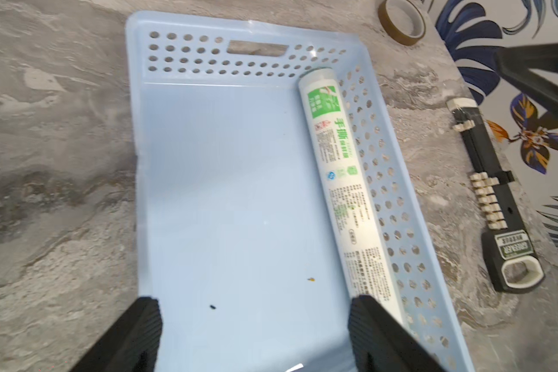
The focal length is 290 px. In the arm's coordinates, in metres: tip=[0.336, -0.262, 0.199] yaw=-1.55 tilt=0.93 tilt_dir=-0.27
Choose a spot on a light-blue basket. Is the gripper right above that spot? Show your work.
Light-blue basket: pixel (240, 271)
Spot straight below the gripper: (181, 299)
Gap right in the picture ~ 0.052 m
Gap up in the picture ~ 0.022 m
Picture right, in the arm's axes = (cos(yaw), sin(yaw)) = (cos(-1.55), sin(-1.55)) = (0.021, -1.000)
Picture up, in the arm's axes = (-sin(yaw), cos(yaw)) = (1.000, 0.021)
Move = gap right * picture right + gap up * picture up = 0.052 * (0.021, -1.000) + 0.022 * (1.000, 0.021) = (0.023, -0.052) m
New position = tip + move = (0.336, -0.262) + (0.023, -0.052) = (0.359, -0.314) m
Length of the move = sqrt(0.023**2 + (-0.052)**2) = 0.057 m
Lined up (within 0.02 m)? 0.057 >= 0.02, so no
